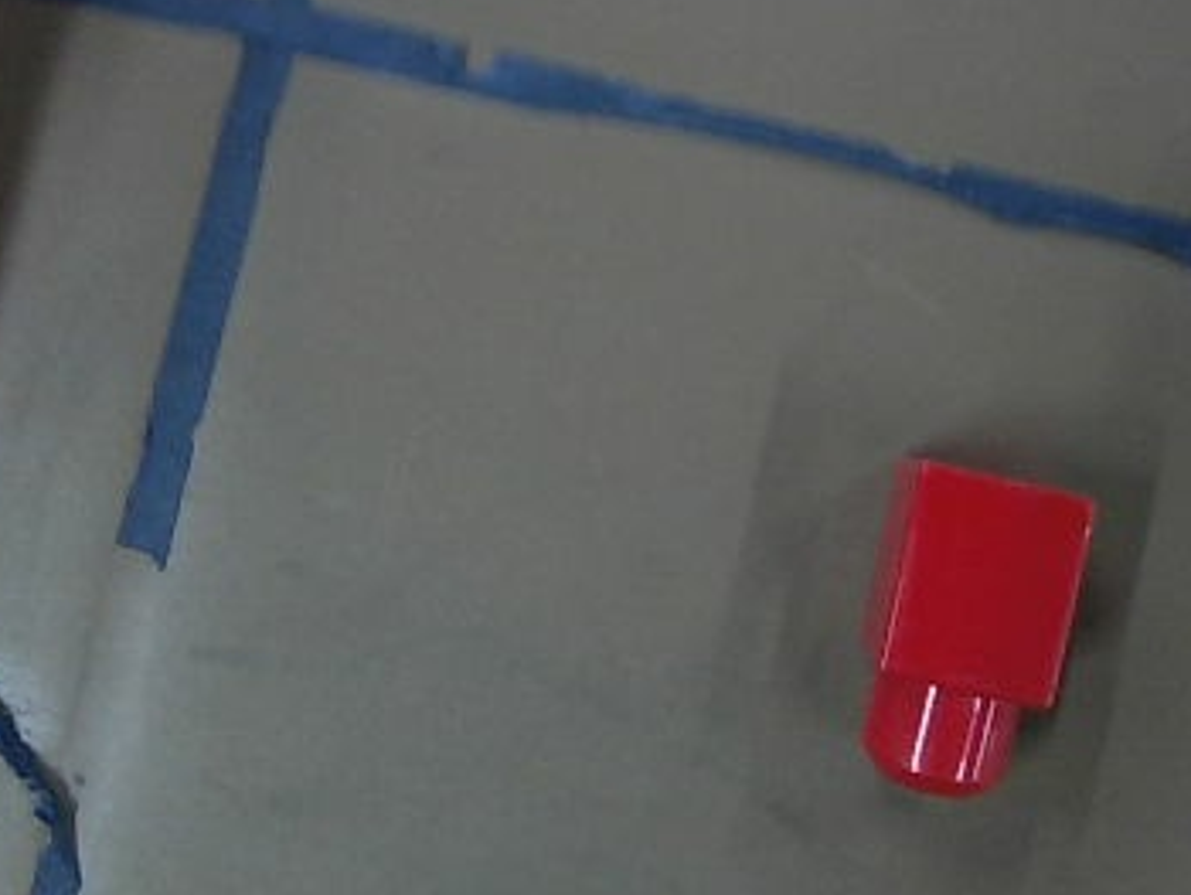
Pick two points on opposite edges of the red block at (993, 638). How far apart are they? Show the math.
Real size ≈ 3.2 cm
Endpoints: (869, 614), (1062, 652)
Size in pixels = √((1062 - 869)² + (652 - 614)²) = 197 px
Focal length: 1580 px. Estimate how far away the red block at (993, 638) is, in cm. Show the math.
Distance from the camera = focal length × real size / size in pixels = 1580 × 3.2 / 197 = 25.7 cm
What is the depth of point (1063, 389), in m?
0.270
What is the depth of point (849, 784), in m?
0.273
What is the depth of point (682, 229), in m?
0.270
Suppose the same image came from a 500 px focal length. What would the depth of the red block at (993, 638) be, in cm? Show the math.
Distance from the camera = focal length × real size / size in pixels = 500 × 3.2 / 197 = 8.1 cm
